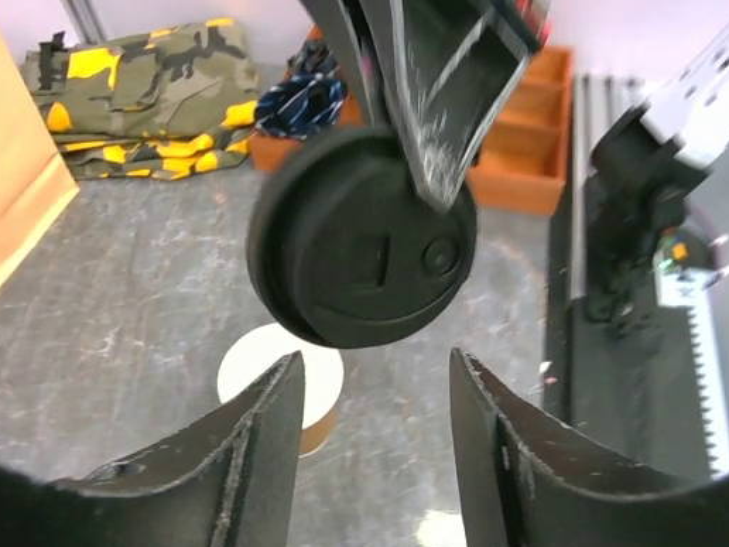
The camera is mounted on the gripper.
Work out how far pixel (144,488) is from the camera's viewpoint. (Unit: mm) 63
Tell me the distance from the viewpoint to pixel (548,205). (Unit: mm) 595
which is nearer, pixel (572,151) or pixel (529,321) pixel (529,321)
What is the distance between the camera and pixel (538,174), in mm? 641
Can you tell me which is farther away, pixel (160,231) or pixel (520,526)? pixel (160,231)
